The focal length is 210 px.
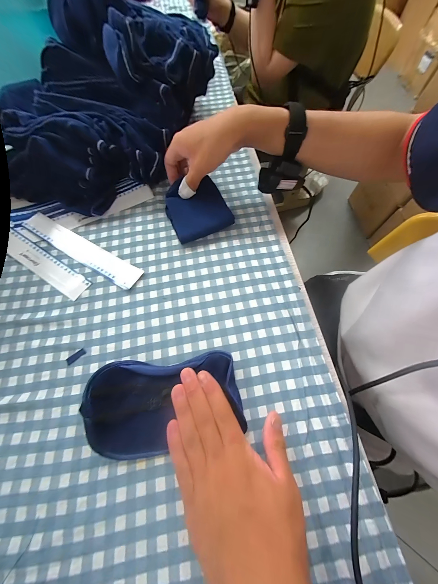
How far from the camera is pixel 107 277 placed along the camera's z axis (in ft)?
0.97

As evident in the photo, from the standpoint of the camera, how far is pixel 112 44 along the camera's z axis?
275 mm

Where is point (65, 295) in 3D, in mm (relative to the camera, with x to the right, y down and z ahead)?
(-211, 5, 286)

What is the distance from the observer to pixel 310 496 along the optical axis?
0.19 metres

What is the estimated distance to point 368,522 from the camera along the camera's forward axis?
0.609 ft

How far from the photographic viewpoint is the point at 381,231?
46.70 inches

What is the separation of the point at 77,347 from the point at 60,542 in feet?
0.57

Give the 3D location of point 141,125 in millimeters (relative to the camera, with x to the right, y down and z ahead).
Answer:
(-113, -244, 303)

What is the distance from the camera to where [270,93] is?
79.9 centimetres

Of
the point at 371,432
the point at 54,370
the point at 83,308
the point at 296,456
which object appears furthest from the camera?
the point at 371,432

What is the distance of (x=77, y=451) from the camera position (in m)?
0.21

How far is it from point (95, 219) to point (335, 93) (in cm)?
107.0

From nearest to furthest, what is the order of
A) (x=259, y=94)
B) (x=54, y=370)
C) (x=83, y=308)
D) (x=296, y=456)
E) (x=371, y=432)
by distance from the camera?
(x=296, y=456) < (x=54, y=370) < (x=83, y=308) < (x=371, y=432) < (x=259, y=94)

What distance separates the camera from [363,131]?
275mm

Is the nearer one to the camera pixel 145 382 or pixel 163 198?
pixel 145 382

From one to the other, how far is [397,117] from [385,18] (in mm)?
900

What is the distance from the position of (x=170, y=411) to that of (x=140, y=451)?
4.5 centimetres

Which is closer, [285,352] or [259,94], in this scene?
[285,352]

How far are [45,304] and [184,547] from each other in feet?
1.02

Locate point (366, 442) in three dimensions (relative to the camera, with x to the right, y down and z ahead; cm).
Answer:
(25.2, 25.7, 35.4)

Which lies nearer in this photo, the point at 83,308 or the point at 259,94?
the point at 83,308

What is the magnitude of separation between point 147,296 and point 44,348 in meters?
0.14

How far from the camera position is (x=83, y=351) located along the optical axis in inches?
10.00
